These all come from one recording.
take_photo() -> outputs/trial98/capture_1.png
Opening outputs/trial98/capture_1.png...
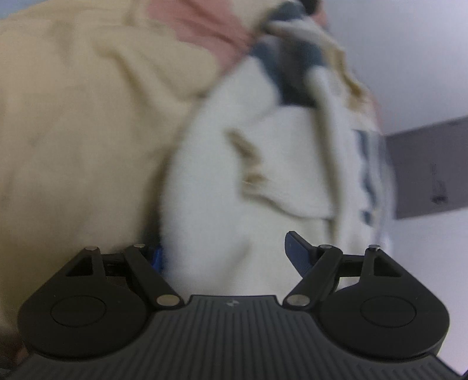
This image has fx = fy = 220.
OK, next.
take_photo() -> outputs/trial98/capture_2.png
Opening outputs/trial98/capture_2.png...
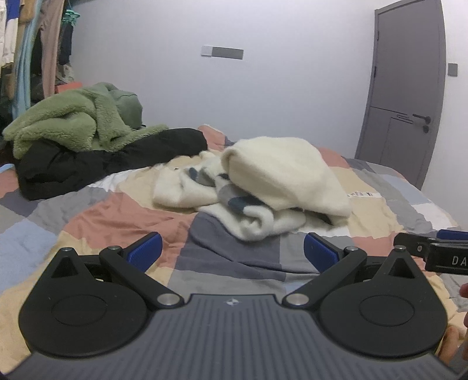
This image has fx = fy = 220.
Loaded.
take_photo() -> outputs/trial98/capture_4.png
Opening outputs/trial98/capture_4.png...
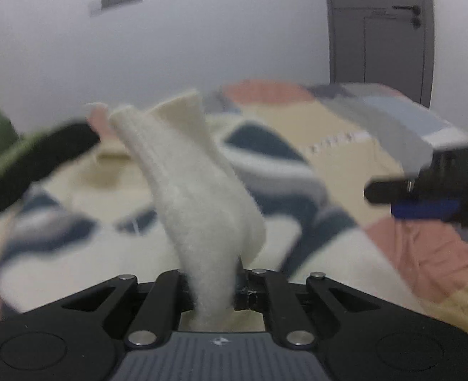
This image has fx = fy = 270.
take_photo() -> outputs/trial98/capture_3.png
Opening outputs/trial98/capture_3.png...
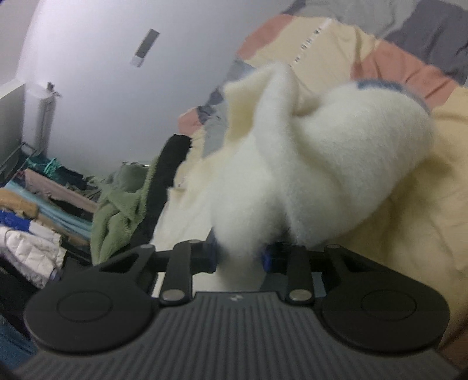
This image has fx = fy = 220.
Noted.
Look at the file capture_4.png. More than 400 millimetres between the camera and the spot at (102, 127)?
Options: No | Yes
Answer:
Yes
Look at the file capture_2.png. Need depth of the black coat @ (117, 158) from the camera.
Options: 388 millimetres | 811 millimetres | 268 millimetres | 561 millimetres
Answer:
561 millimetres
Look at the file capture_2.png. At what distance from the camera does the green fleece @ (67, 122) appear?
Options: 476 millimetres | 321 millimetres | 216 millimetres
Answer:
476 millimetres
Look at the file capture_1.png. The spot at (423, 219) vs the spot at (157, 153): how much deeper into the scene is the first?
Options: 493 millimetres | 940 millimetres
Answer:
940 millimetres
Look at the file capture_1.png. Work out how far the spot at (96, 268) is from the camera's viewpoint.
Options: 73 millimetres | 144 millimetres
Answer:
73 millimetres
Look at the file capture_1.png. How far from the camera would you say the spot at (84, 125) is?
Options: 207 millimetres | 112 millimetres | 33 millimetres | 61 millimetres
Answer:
112 millimetres
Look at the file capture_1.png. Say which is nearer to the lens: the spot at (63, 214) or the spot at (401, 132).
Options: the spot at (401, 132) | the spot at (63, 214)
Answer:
the spot at (63, 214)
